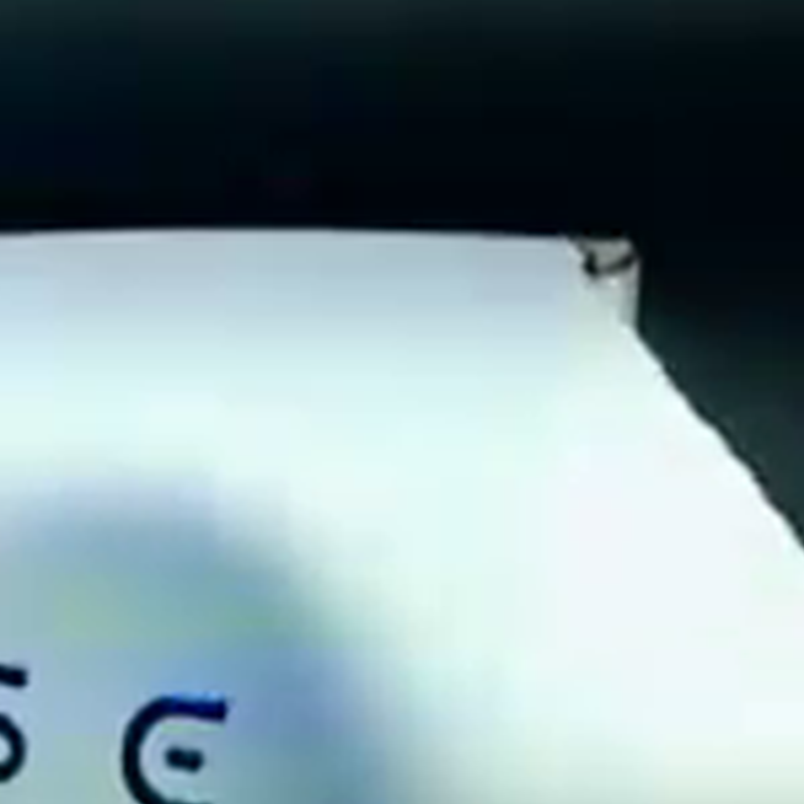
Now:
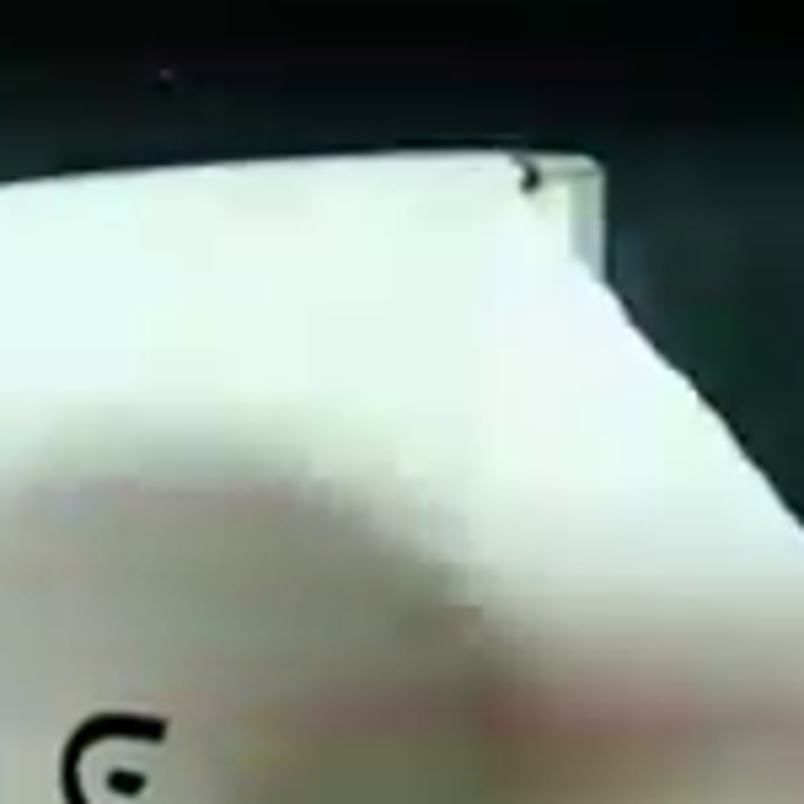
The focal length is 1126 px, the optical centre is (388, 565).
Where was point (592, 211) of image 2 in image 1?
[635, 292]
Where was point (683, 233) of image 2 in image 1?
[717, 312]
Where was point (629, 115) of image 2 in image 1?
[674, 213]
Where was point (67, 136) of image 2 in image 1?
[150, 195]
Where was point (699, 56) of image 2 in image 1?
[739, 163]
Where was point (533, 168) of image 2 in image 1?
[591, 256]
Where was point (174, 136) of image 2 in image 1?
[254, 204]
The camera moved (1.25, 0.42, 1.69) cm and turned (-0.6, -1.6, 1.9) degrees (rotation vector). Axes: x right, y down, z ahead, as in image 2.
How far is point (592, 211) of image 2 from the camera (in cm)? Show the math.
Match in image 1: (635, 292)
Lens distortion: too large to triangulate
Depth by eye ≈ 13.5 cm
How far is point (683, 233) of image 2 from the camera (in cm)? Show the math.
Match in image 1: (717, 312)
Lens distortion: too large to triangulate
Depth by eye ≈ 13.6 cm
